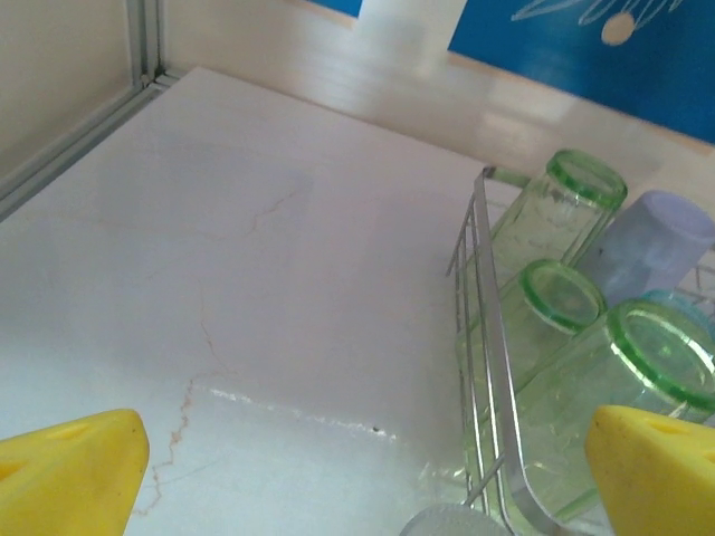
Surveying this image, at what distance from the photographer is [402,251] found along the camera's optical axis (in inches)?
18.12

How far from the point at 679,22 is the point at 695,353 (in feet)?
1.703

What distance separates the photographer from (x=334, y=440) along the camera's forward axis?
29.9 centimetres

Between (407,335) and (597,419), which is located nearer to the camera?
(597,419)

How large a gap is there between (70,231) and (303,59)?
396 millimetres

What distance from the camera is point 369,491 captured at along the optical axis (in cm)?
28.2

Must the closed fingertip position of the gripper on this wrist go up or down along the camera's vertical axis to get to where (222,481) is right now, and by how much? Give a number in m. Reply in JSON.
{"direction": "down", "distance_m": 0.094}

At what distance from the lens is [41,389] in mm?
270

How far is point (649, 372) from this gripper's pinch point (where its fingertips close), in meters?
0.161

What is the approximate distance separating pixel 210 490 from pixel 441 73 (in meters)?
0.563

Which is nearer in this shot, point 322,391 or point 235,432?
point 235,432

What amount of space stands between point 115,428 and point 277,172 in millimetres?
438

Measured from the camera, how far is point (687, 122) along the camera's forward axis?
23.72 inches

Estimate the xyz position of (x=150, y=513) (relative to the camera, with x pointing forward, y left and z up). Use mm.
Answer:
(241, 115, -136)

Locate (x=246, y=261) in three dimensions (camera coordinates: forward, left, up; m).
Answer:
(0.391, 0.099, 0.005)

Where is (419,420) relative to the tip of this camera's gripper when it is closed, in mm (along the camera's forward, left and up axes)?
(234, -44, -80)

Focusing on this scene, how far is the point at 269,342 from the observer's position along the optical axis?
0.340 metres

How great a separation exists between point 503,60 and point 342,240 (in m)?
0.351

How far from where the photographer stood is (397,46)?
585mm

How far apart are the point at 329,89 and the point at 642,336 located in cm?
54.6

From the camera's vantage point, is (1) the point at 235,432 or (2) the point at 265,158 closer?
(1) the point at 235,432

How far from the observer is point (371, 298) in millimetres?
400

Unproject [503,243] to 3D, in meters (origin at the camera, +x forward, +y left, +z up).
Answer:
(0.357, -0.118, 0.019)

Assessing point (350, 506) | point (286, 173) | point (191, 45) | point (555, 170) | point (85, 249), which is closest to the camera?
point (350, 506)

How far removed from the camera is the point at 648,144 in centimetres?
62.8

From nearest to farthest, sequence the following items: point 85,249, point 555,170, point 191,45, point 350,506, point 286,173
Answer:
point 350,506
point 555,170
point 85,249
point 286,173
point 191,45

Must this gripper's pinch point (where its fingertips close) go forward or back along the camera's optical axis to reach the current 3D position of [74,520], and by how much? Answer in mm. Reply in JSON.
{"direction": "back", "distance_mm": 21}
